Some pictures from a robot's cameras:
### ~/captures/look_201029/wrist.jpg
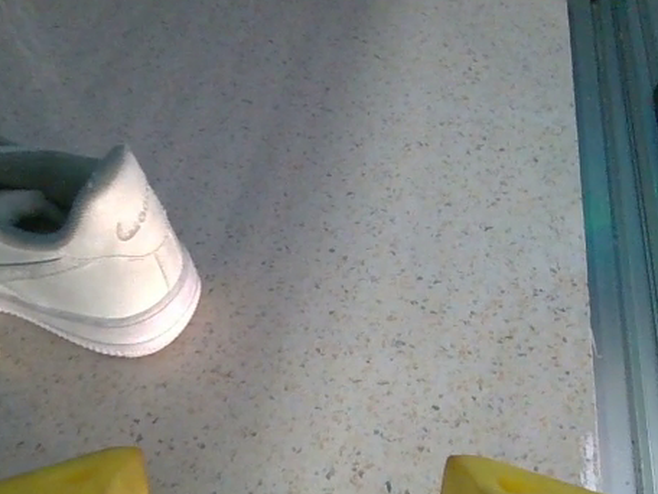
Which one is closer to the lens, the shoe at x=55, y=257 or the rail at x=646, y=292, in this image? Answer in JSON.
{"answer": "shoe"}

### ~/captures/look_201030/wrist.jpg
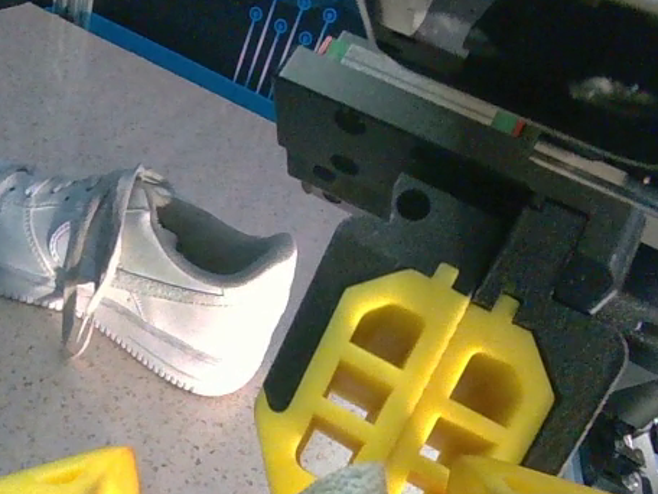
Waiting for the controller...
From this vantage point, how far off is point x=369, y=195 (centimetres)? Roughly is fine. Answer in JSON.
{"answer_cm": 13}

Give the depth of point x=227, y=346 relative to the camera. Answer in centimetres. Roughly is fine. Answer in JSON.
{"answer_cm": 34}

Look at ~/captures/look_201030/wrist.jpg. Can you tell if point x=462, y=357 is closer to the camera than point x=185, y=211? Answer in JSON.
{"answer": true}

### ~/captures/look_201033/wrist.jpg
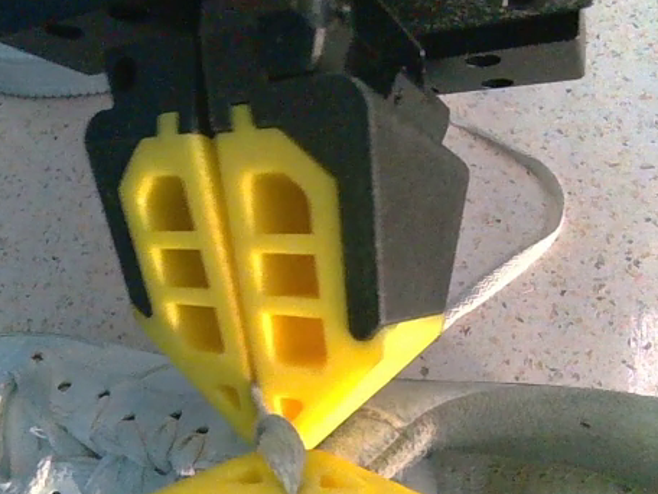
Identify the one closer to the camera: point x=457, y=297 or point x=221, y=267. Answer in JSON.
{"answer": "point x=221, y=267"}

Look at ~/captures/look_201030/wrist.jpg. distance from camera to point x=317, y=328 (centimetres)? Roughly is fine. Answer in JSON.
{"answer_cm": 10}

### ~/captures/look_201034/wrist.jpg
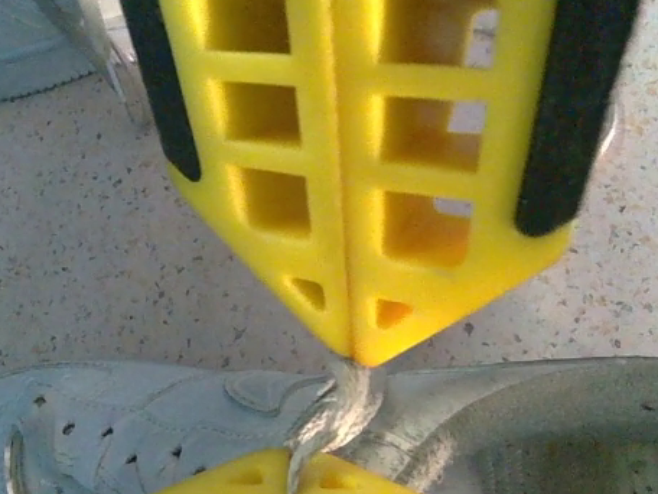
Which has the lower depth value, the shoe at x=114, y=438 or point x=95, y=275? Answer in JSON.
{"answer": "shoe at x=114, y=438"}

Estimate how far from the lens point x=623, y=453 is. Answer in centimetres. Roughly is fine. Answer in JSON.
{"answer_cm": 16}

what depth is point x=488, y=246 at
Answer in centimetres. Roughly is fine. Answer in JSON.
{"answer_cm": 6}

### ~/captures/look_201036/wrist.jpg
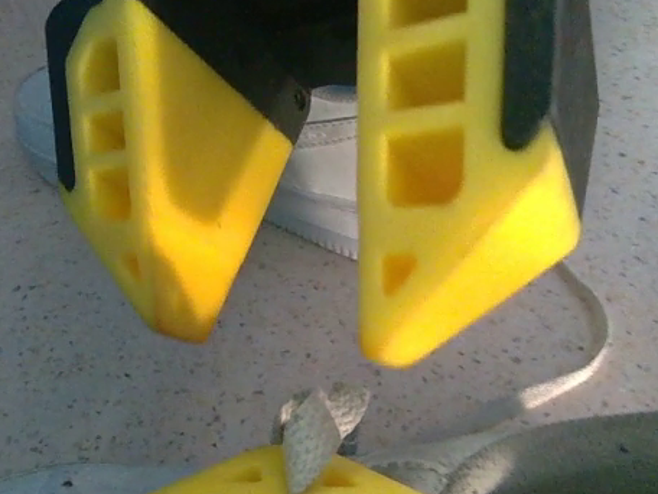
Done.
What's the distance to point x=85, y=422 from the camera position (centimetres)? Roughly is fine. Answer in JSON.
{"answer_cm": 24}

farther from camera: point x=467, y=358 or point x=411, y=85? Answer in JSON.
{"answer": "point x=467, y=358"}

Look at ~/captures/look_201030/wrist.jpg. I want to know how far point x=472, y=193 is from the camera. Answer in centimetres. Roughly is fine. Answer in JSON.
{"answer_cm": 11}

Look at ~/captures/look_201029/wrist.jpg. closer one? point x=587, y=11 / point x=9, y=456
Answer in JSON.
{"answer": "point x=9, y=456"}

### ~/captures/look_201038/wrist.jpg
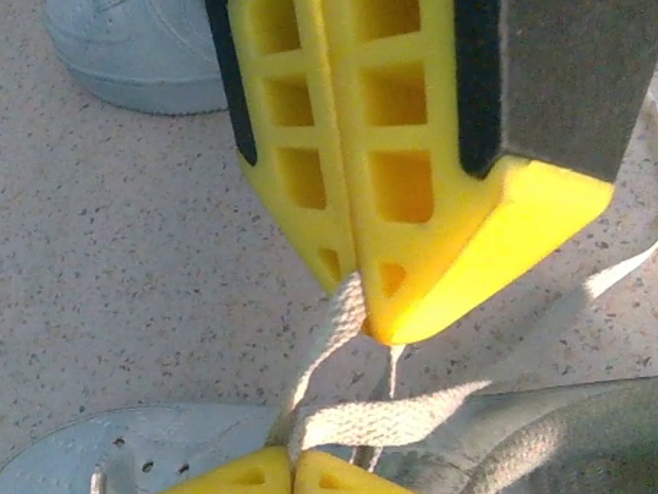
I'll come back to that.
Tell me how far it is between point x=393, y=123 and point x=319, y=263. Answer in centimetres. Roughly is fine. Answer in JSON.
{"answer_cm": 3}

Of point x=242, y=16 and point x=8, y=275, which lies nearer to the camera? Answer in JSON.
{"answer": "point x=242, y=16"}

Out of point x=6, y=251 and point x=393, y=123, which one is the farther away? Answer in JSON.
{"answer": "point x=6, y=251"}

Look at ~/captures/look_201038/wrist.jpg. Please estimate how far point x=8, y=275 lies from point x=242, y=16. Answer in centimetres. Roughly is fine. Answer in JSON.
{"answer_cm": 27}

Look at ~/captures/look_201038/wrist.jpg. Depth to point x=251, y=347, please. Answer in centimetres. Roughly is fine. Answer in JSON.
{"answer_cm": 24}

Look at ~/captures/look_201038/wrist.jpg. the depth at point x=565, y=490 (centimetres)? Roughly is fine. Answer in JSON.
{"answer_cm": 18}

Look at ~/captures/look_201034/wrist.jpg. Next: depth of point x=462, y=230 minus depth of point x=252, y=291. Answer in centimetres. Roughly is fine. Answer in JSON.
{"answer_cm": -15}

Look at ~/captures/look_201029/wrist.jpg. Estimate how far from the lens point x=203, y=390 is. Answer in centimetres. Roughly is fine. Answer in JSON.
{"answer_cm": 30}

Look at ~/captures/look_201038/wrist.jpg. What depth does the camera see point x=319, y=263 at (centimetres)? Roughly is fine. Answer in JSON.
{"answer_cm": 9}

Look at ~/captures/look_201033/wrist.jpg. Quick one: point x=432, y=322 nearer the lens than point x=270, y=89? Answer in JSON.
{"answer": false}

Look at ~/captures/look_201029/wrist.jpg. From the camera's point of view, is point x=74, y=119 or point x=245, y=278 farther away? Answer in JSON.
{"answer": "point x=74, y=119"}

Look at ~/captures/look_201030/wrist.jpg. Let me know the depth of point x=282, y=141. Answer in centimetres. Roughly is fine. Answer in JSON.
{"answer_cm": 13}

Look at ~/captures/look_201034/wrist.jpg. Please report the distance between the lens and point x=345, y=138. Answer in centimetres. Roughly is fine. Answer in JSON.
{"answer_cm": 6}

